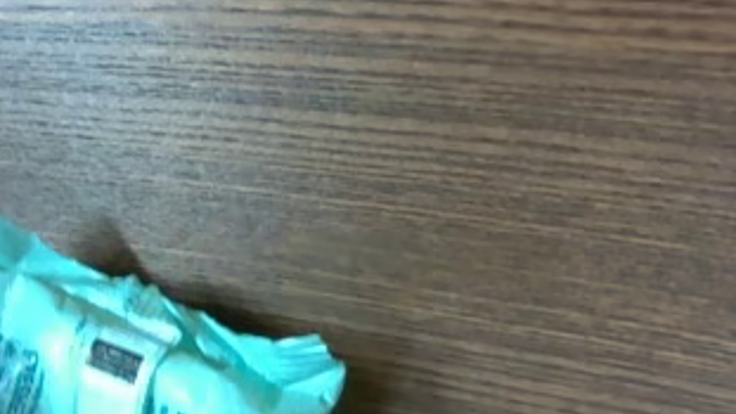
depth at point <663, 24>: 13.7 cm
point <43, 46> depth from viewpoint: 16.4 cm
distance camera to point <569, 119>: 14.1 cm
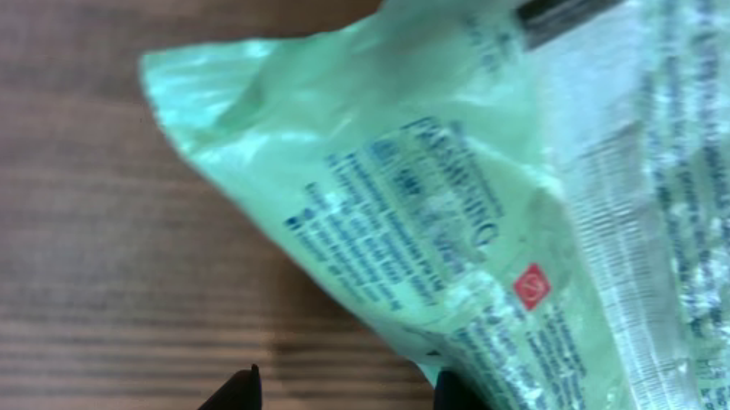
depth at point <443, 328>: 7.3 cm
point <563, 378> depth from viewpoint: 8.1 cm
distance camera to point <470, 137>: 6.6 cm
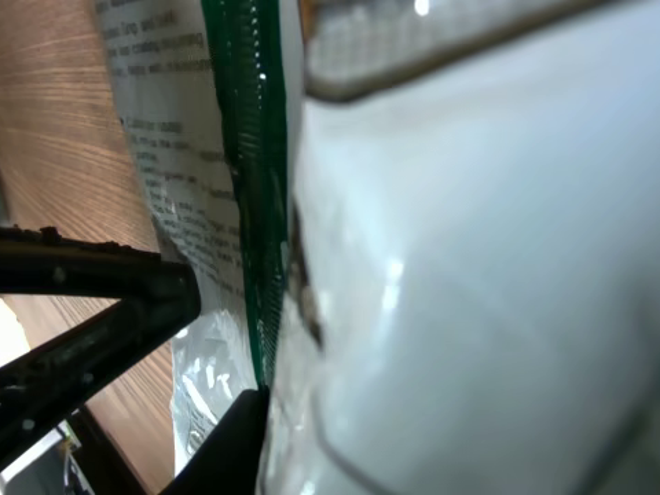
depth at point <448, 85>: 5.3 cm
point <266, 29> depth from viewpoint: 7.3 cm
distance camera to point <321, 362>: 7.3 cm
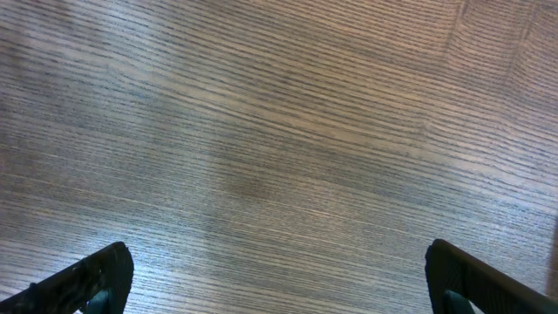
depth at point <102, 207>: 14.8 cm
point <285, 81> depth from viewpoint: 14.5 cm
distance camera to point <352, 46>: 14.5 cm
